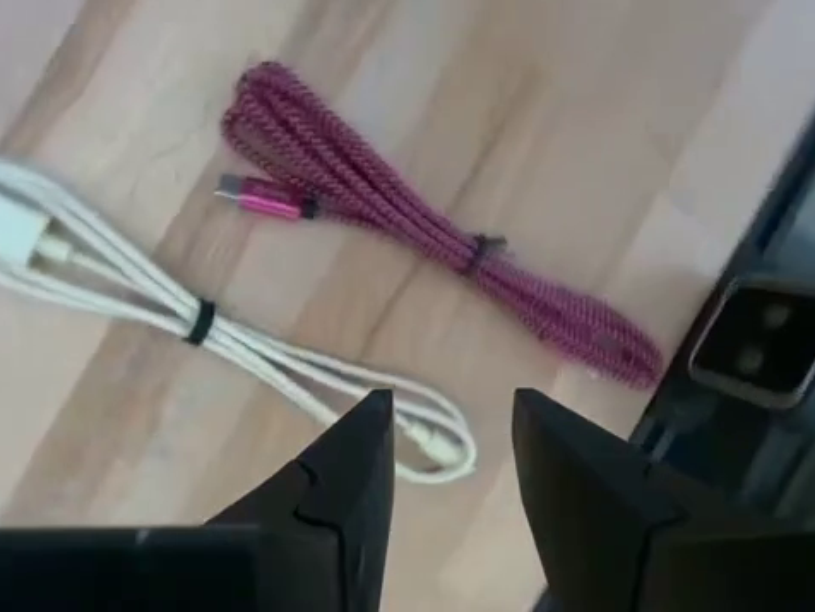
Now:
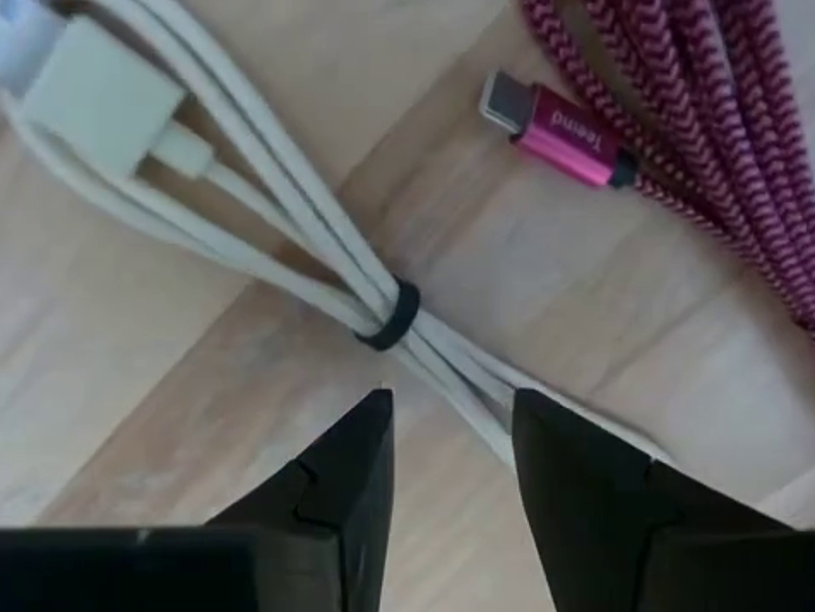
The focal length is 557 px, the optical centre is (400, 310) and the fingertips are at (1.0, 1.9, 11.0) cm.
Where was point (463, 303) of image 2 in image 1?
[255, 311]
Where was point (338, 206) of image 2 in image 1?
[153, 264]
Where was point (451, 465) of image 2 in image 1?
[285, 430]
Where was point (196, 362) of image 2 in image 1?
[89, 383]
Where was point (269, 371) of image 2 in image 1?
[137, 380]
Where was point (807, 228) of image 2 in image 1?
[416, 211]
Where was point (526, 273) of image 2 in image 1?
[286, 283]
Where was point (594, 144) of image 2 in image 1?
[286, 198]
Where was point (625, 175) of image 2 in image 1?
[311, 211]
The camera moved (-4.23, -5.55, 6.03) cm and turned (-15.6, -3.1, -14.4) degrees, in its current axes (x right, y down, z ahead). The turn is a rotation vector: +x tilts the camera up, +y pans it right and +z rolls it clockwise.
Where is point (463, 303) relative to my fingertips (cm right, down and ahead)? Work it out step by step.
In image 1: (255, 311)
Lens distortion: small
Without the rotation = (255, 311) rotated by (15.6, 3.1, 14.4) degrees = (305, 124)
Disparity in y = 124 − 303 = -179 px
Pixels from centre = 124 − 310 = -186 px
Depth = (focal length × move down − pixels from centre × move ahead) / disparity = (557 × (-5.55) − (-186) × 6.03) / (-179) = (-3091.35 − (-1121.58)) / (-179) = -1969.77 / (-179) = 11.0 cm
Right of the camera = (x − centre x) × depth / focal length = (463 − 400) × 11.0 / 557 = 1.2 cm
Down from the camera = (y − centre y) × depth / focal length = (303 − 310) × 11.0 / 557 = -0.1 cm
Offset = (right, down, depth) − fingertips = (1.2, -0.1, 11.0) − (1.0, 1.9, 11.0) = (0.2, -2.0, 0.0) cm
Between the fingers? no
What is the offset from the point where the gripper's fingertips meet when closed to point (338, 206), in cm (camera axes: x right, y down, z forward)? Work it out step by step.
In image 1: (153, 264)
Lens distortion: small
Without the rotation = (153, 264) rotated by (15.6, 3.1, 14.4) degrees = (210, 47)
Disparity in y = 47 − 206 = -159 px
Pixels from centre = 47 − 310 = -263 px
Depth = (focal length × move down − pixels from centre × move ahead) / disparity = (557 × (-5.55) − (-263) × 6.03) / (-159) = (-3091.35 − (-1585.89)) / (-159) = -1505.46 / (-159) = 9.5 cm
Right of the camera = (x − centre x) × depth / focal length = (338 − 400) × 9.5 / 557 = -1.1 cm
Down from the camera = (y − centre y) × depth / focal length = (206 − 310) × 9.5 / 557 = -1.8 cm
Offset = (right, down, depth) − fingertips = (-1.1, -1.8, 9.5) − (1.0, 1.9, 11.0) = (-2.1, -3.7, -1.5) cm
Between the fingers? no
